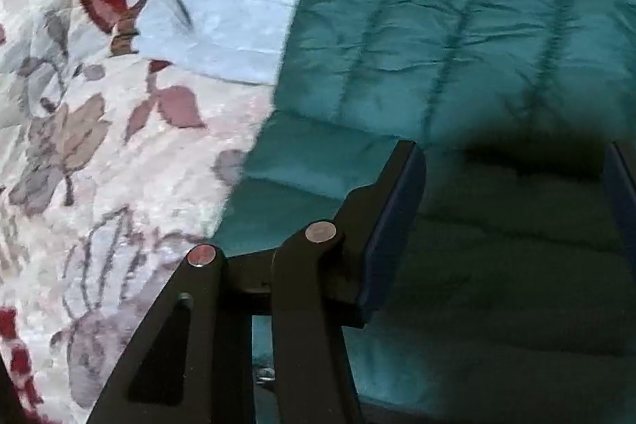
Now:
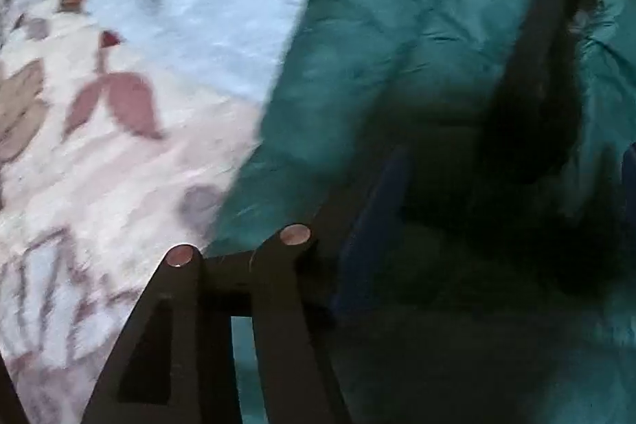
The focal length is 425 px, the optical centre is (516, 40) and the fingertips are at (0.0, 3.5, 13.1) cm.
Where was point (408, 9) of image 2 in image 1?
out of view
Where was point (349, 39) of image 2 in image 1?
[331, 16]
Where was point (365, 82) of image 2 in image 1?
[347, 44]
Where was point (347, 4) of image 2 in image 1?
out of view
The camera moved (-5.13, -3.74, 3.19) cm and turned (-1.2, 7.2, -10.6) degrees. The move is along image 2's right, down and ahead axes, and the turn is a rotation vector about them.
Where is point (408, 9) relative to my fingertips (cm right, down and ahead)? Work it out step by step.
Same point in image 1: out of view, so can't triangulate
Depth by eye ~ 17.8 cm
Right of the camera ~ -4.7 cm
Down from the camera ~ -1.3 cm
Offset = (right, down, depth) - fingertips = (-4.7, -1.3, 17.8) - (0.0, 3.5, 13.1) = (-4.7, -4.8, 4.7) cm
Between the fingers? no
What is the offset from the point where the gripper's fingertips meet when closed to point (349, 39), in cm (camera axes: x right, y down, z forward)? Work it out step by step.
Same point in image 1: (331, 16)
Lens distortion: too large to triangulate
Depth by eye ~ 16.7 cm
Right of the camera ~ -6.9 cm
Down from the camera ~ 0.0 cm
Offset = (right, down, depth) - fingertips = (-6.9, 0.0, 16.7) - (0.0, 3.5, 13.1) = (-6.9, -3.5, 3.6) cm
Between the fingers? no
